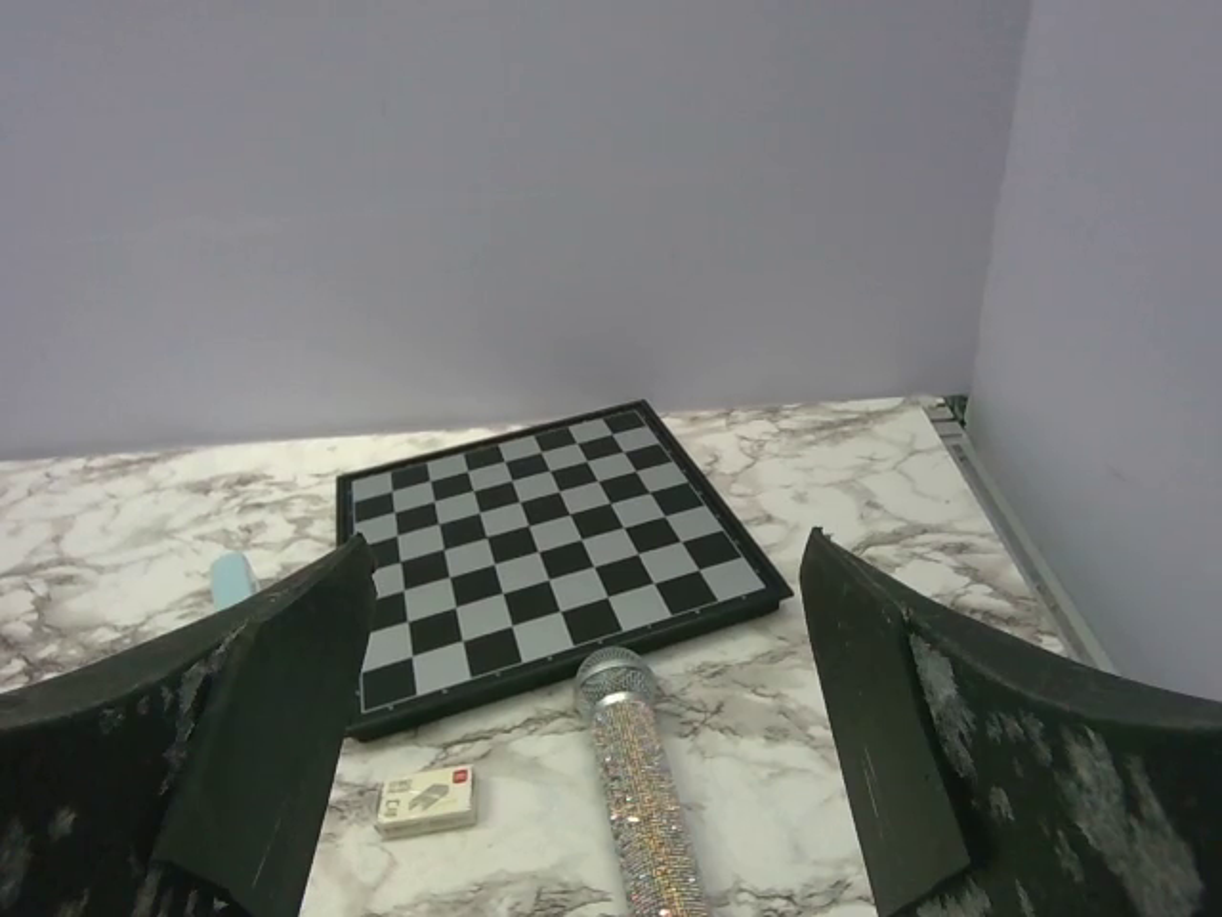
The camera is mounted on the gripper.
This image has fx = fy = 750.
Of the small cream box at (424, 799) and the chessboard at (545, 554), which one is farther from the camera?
The chessboard.
